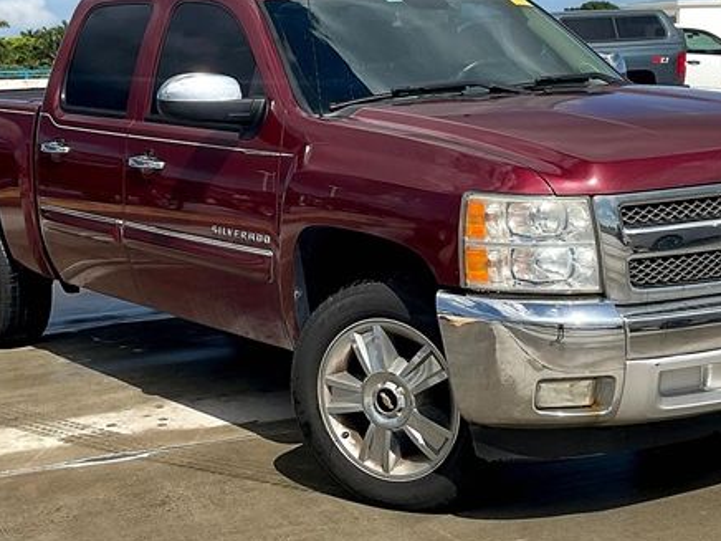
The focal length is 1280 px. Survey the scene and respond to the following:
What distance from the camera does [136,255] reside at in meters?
5.83

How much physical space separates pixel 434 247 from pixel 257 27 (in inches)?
62.5

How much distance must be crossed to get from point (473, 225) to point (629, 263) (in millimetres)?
502

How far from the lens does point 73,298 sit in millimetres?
8950

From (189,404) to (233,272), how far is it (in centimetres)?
111

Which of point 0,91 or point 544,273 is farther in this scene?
point 0,91

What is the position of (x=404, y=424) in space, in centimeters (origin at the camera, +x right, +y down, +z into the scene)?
(15, 53, 443)

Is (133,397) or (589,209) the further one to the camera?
(133,397)

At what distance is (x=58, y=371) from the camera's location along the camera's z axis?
270 inches

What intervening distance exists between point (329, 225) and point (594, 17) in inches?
643

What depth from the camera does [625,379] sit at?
392 centimetres

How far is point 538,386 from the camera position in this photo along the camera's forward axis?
13.0 feet

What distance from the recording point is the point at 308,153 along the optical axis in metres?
4.77

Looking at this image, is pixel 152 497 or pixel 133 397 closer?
pixel 152 497

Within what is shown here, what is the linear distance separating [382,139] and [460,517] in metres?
1.33

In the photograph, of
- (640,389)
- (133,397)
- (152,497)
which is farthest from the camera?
(133,397)

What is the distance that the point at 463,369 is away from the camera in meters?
4.06

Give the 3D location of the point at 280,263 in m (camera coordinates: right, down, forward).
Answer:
(-0.31, -0.03, 4.92)

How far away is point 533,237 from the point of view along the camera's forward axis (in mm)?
3985

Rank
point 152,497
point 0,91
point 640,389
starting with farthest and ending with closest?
point 0,91, point 152,497, point 640,389

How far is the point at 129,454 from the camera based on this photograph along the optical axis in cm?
535

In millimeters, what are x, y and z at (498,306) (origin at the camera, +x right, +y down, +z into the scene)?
(431, 113, 3984)

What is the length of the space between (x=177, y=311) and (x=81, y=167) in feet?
3.14
